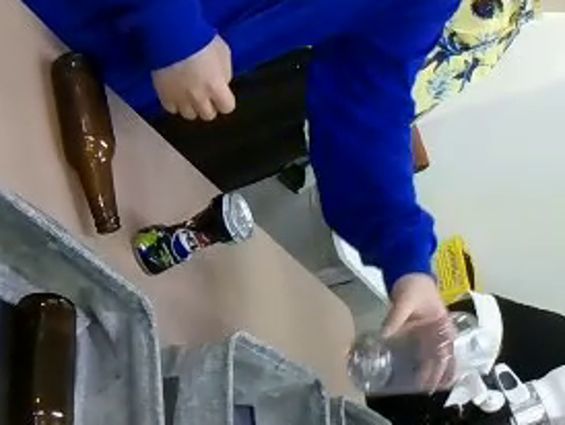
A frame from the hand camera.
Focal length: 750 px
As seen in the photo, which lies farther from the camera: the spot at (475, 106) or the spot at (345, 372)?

the spot at (475, 106)

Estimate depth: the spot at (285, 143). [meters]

1.51m

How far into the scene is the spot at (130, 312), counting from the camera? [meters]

0.69m

